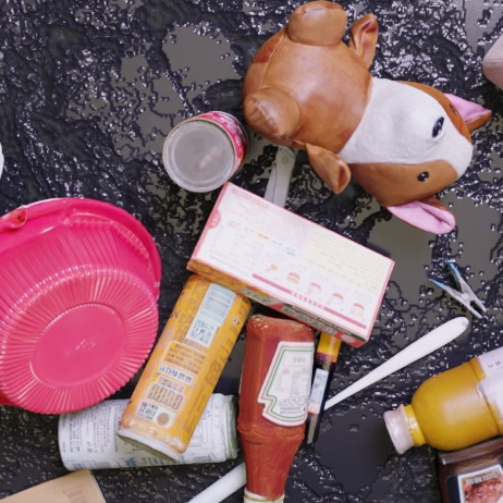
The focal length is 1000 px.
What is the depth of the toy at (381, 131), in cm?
76.6
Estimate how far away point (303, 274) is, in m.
0.798
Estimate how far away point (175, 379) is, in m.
0.781
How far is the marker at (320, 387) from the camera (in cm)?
85.1
